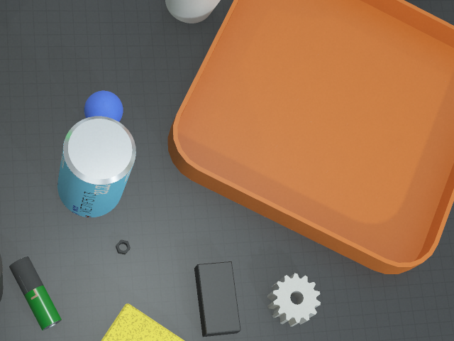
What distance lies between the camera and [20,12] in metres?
1.039

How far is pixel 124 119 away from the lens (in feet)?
3.367

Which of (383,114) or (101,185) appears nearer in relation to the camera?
(101,185)

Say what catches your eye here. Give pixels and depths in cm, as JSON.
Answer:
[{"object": "battery", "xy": [35, 293], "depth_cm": 93.1}, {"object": "block", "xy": [217, 299], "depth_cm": 96.7}]

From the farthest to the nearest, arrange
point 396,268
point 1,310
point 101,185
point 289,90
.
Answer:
point 289,90 > point 396,268 > point 1,310 > point 101,185

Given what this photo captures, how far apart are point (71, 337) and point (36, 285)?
0.062 m

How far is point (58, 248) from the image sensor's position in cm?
97.0

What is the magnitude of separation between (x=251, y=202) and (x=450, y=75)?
0.297m

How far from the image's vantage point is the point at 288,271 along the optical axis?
3.323 ft

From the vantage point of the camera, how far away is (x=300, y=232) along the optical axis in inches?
40.31

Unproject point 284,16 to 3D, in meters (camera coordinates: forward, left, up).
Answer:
(1.101, -0.065, 0.173)

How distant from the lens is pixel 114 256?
3.213 feet

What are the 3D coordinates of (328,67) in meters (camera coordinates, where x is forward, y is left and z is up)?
(1.093, -0.114, 0.115)

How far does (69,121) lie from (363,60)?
339 millimetres

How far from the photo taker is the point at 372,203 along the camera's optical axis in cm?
105.3

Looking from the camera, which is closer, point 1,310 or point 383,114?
point 1,310

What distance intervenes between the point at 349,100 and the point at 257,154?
0.418 feet

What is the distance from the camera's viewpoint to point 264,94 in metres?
1.066
